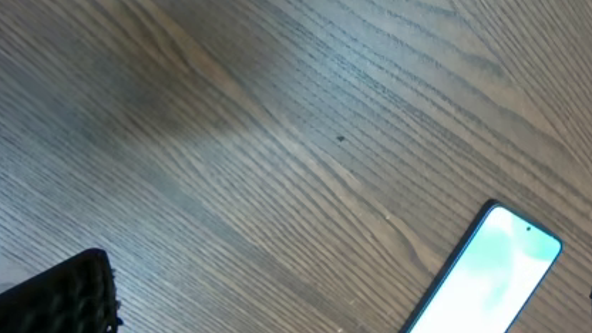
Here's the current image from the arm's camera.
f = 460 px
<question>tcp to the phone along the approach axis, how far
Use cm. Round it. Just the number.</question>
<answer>18</answer>
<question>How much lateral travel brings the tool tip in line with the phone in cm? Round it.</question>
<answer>right: 12</answer>
